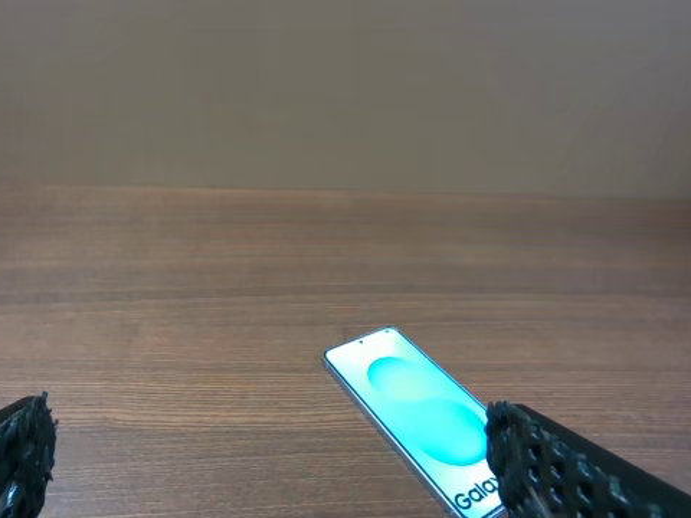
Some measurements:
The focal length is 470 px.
how far is the hand from the phone at the finger tips
Answer in a sentence.
The gap from the gripper tips to the phone is around 23.8 cm.
